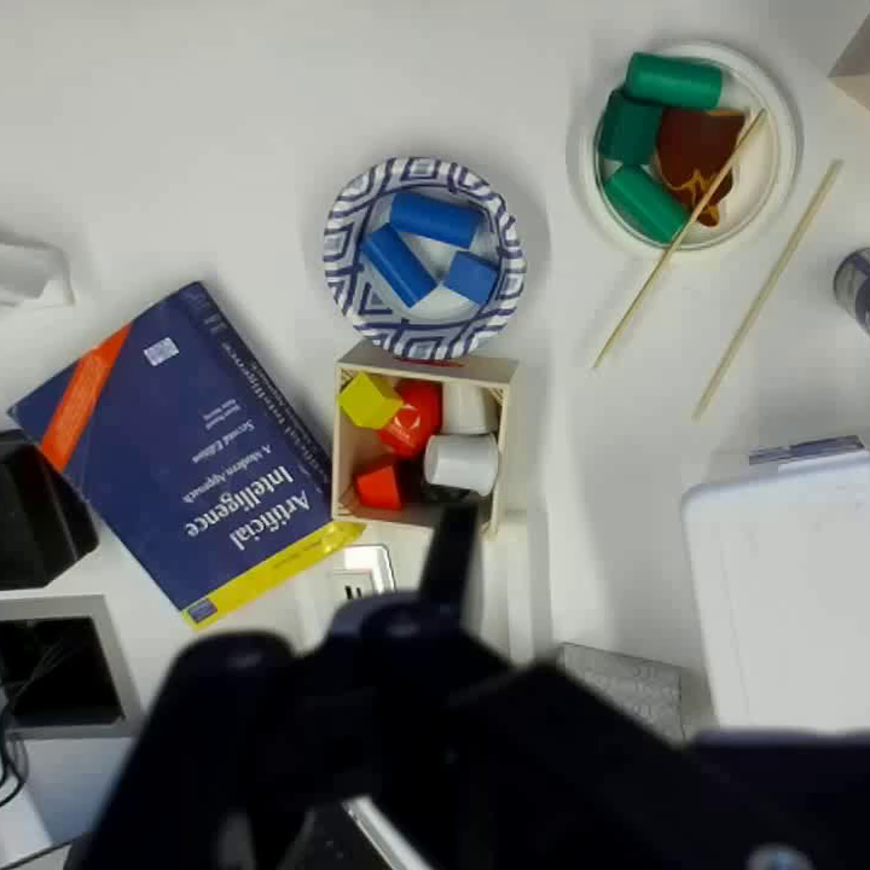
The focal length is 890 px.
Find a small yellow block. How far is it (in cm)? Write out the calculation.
Location: (370, 399)
Endpoints: (347, 381), (390, 420)
Apparent size = √((390 - 347)² + (420 - 381)²) = 58 px
Actual size ≈ 4.4 cm
Depth = focal length · actual size / apparent size = 890 · 4.4 / 58 = 67.5 cm
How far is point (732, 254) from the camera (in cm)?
67.0
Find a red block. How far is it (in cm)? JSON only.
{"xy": [413, 419], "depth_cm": 69.4}
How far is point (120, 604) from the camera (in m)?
0.840
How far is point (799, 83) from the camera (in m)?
0.622
